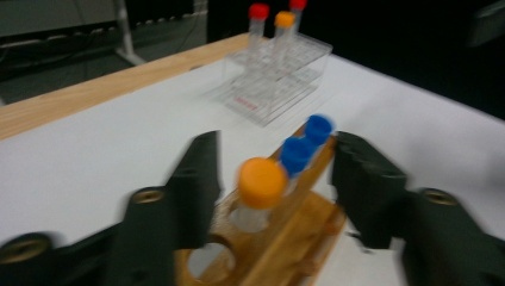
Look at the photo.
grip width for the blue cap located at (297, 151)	0.013 metres
